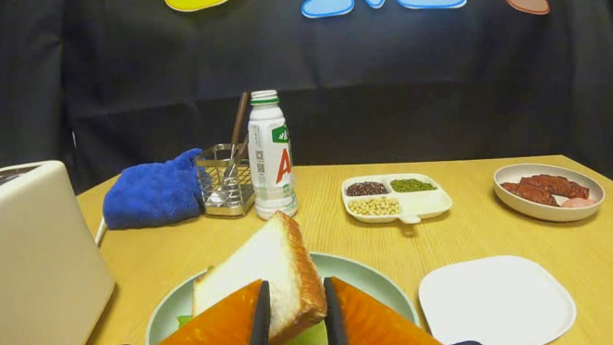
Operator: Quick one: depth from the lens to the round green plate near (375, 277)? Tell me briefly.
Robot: Looks like 9.8 inches.
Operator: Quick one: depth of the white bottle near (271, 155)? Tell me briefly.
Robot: Looks like 15.9 inches.
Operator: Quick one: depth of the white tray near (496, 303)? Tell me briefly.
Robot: Looks like 8.1 inches.
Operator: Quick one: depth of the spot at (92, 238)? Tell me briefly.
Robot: Looks like 8.9 inches.
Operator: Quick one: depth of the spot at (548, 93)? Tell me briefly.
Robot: Looks like 20.6 inches.
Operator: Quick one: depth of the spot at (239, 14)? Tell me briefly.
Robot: Looks like 23.7 inches.
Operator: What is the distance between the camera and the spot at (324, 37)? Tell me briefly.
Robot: Somewhere near 22.8 inches.
